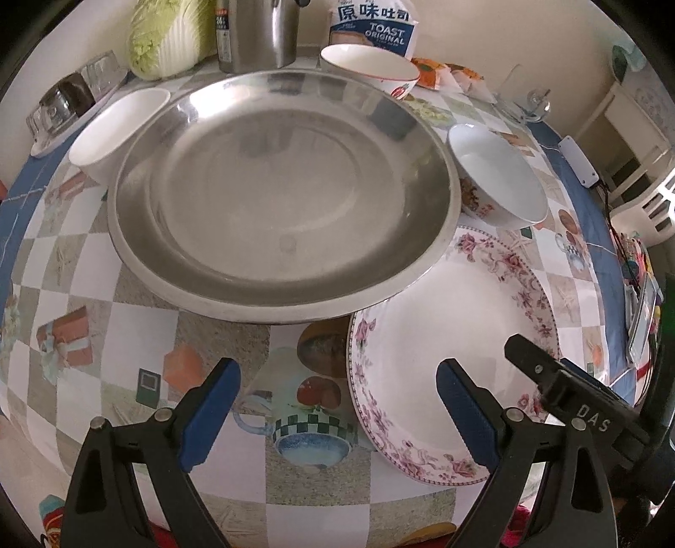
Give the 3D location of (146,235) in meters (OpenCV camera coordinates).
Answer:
(-0.111, -0.032, 0.119)

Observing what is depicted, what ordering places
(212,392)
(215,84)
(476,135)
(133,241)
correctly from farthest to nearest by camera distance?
(476,135) → (215,84) → (133,241) → (212,392)

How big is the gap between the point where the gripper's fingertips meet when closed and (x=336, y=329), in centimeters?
3.6

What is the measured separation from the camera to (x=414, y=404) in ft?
0.489

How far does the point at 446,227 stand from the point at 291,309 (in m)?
0.095

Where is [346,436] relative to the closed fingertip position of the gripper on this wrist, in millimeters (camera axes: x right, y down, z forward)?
(7, 56, 12)

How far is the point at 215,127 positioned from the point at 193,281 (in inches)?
5.90

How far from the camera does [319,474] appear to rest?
131 mm

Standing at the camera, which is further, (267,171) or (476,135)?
(476,135)

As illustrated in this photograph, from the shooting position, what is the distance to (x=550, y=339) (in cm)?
15.8

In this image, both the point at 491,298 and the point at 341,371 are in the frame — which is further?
the point at 491,298

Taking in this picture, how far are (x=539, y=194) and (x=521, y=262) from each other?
0.082 m

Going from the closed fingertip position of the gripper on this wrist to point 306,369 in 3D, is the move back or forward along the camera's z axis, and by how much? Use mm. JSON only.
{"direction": "forward", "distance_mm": 24}

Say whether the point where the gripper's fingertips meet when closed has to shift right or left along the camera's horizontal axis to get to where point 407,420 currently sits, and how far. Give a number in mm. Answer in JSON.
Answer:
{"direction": "right", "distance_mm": 45}

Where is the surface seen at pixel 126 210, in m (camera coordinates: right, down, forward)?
(-0.123, -0.046, 0.109)

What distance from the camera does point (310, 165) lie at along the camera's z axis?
17.3cm

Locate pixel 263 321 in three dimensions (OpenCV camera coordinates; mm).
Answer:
(-29, 13, 98)

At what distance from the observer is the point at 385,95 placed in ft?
0.583

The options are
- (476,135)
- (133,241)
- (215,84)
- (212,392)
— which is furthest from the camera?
(476,135)

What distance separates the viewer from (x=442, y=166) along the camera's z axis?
15.6cm

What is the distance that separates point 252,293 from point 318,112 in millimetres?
181

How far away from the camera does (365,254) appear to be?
0.155m

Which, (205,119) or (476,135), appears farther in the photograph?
(476,135)

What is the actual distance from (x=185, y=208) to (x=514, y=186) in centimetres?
28.7

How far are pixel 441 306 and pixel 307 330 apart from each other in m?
0.095

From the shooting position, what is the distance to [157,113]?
0.440 feet

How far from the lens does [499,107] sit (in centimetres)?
32.9
